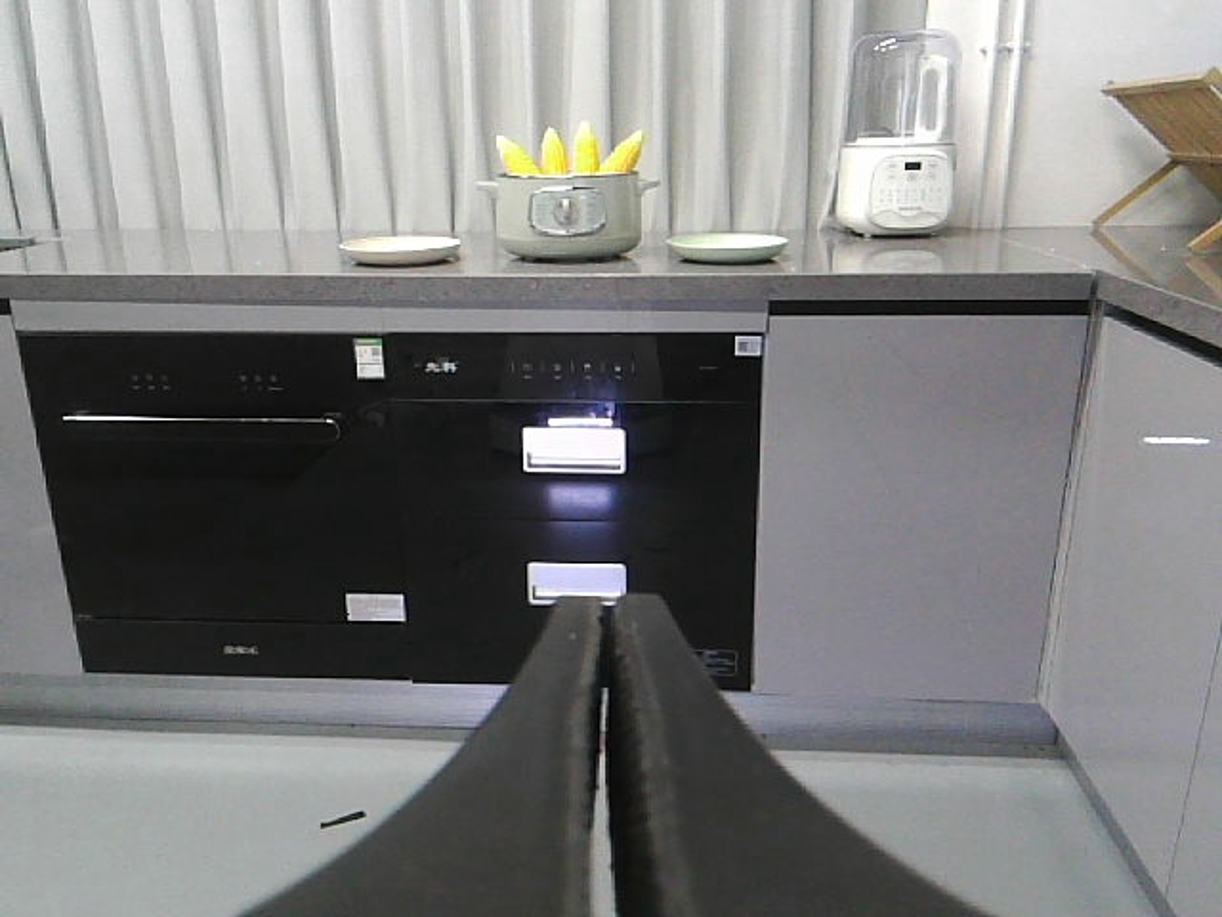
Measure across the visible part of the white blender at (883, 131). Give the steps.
Real span ≈ 21.0 cm
Edge pixels: (846, 129), (950, 135)
Span in pixels = sqrt((950 - 846)^2 + (135 - 129)^2) = 104 px
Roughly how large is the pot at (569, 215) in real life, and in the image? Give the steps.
Real span ≈ 23.6 cm
Edge pixels: (495, 217), (641, 215)
Span in pixels = sqrt((641 - 495)^2 + (217 - 215)^2) = 146 px
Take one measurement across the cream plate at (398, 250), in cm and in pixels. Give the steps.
Real span ≈ 18.8 cm
Edge pixels: (340, 250), (457, 250)
Span in pixels = 457 - 340 = 117 px
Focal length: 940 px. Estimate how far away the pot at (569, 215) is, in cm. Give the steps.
Depth = focal length * real span / span in pixels = 940 * 23.6 / 146 = 151.9 cm
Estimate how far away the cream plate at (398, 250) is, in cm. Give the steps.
Depth = focal length * real span / span in pixels = 940 * 18.8 / 117 = 151.0 cm
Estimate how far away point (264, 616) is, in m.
1.63
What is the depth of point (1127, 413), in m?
1.27
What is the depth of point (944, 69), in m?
1.71
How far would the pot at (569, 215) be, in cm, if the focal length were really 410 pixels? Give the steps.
Depth = focal length * real span / span in pixels = 410 * 23.6 / 146 = 66.3 cm
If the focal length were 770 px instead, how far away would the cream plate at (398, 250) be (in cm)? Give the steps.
Depth = focal length * real span / span in pixels = 770 * 18.8 / 117 = 123.7 cm
